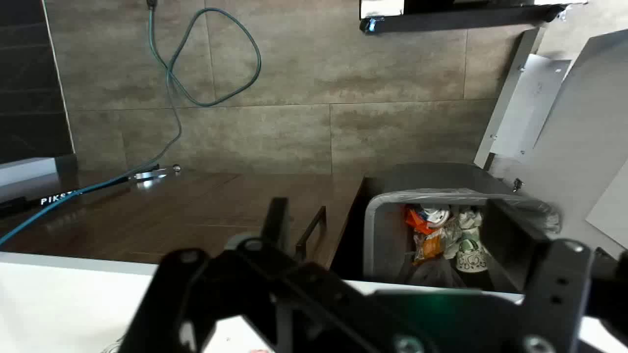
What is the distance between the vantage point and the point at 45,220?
0.912 meters

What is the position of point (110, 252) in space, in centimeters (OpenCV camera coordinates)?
(-40.6, 14.8, 70.9)

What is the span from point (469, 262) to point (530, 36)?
69.6 cm

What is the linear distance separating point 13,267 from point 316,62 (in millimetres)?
1002

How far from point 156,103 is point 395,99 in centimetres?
94.8

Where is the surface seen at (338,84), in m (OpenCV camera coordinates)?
(0.078, -0.331, 1.268)

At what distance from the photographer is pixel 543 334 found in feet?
0.233

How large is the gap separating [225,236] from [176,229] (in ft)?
0.447

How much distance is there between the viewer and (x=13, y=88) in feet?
5.145

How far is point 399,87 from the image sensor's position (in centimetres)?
122.4

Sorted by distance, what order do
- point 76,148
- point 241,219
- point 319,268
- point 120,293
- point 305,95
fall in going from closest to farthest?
point 319,268 < point 120,293 < point 241,219 < point 305,95 < point 76,148

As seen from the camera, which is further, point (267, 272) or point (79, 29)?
point (79, 29)

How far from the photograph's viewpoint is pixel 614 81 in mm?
742

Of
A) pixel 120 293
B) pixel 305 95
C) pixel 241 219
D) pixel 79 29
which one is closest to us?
pixel 120 293

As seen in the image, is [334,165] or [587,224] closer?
[587,224]

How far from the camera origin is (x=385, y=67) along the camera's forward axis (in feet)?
3.989

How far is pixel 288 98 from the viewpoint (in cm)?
132.8

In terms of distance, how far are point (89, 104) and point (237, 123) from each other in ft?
2.204

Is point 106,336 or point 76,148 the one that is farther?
point 76,148

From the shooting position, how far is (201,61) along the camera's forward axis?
136.8cm

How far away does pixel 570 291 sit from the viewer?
87 mm

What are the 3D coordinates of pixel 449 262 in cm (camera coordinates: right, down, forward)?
(36.2, 23.3, 98.3)

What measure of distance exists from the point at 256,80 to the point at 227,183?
400 millimetres
